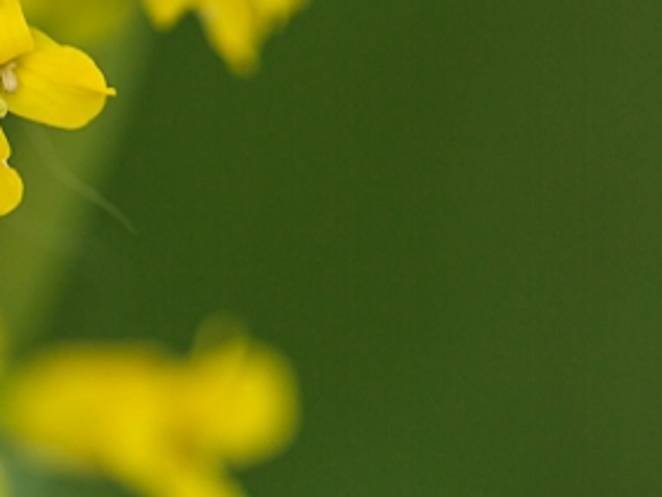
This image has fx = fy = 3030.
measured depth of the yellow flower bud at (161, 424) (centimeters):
16.2
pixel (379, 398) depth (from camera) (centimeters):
22.8
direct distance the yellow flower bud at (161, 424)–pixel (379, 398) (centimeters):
6.9
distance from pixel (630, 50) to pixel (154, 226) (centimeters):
4.0
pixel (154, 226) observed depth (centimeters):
23.6
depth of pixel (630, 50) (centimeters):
23.6
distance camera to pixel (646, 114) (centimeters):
23.7
